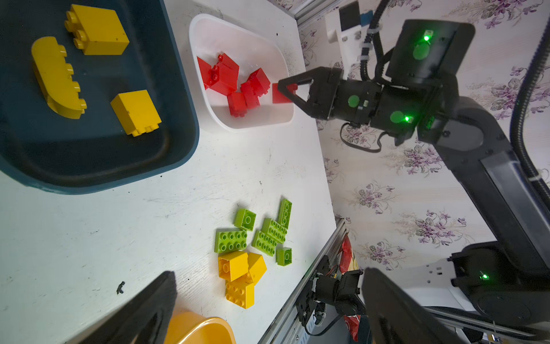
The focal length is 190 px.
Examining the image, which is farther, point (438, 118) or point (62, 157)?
point (438, 118)

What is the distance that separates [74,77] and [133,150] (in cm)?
8.8

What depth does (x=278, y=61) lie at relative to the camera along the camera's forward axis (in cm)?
43.5

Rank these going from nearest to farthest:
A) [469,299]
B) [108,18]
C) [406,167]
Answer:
[108,18], [469,299], [406,167]

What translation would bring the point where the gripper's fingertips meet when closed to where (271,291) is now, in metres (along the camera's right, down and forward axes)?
(-0.001, 0.197, 0.324)

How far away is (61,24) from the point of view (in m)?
0.204

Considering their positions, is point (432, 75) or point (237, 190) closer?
point (432, 75)

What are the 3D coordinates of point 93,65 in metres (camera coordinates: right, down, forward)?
(-0.206, -0.112, 0.222)

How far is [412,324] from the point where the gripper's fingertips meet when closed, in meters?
0.056

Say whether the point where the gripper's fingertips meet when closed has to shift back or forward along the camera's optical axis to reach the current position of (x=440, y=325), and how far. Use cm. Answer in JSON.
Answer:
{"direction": "back", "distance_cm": 3.4}

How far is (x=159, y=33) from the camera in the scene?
240 millimetres

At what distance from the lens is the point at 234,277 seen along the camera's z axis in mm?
312

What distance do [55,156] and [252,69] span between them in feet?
1.180

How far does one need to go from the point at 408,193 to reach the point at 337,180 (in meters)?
0.239

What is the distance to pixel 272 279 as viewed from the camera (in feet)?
1.394

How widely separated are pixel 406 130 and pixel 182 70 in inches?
11.95

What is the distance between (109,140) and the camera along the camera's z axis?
0.742 feet

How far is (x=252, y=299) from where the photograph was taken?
0.316 metres

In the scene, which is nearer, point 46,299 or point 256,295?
point 46,299

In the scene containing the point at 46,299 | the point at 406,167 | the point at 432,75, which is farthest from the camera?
the point at 406,167

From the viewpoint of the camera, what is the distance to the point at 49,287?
182mm

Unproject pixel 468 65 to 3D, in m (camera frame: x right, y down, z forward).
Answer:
(0.512, -0.253, 0.500)

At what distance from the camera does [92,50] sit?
212mm

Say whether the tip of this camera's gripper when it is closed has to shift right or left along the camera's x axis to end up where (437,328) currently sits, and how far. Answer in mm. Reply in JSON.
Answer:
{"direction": "right", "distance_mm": 51}

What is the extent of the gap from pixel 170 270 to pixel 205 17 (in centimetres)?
33.7

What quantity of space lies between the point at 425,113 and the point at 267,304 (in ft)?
1.390

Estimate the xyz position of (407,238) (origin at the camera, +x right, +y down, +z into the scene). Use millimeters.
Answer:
(482, 231, 686)
